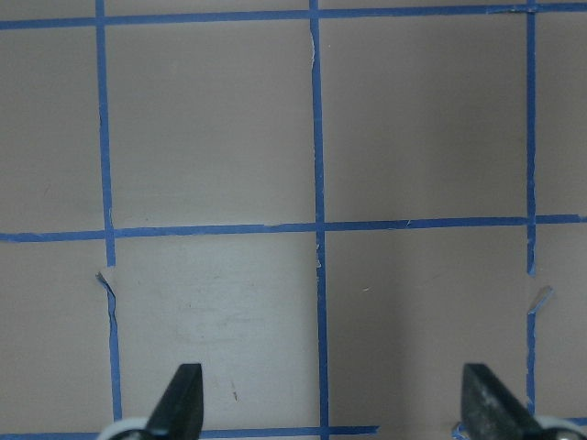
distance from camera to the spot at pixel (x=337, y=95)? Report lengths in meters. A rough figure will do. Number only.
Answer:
0.48
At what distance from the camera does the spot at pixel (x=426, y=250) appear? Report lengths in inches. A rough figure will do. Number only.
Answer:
19
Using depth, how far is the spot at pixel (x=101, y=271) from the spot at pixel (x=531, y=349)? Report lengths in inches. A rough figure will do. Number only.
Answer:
20
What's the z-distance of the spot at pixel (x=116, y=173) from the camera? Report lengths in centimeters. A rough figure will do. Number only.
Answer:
48
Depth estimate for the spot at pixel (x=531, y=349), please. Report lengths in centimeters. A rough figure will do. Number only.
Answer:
49
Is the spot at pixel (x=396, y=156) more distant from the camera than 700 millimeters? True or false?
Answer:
False
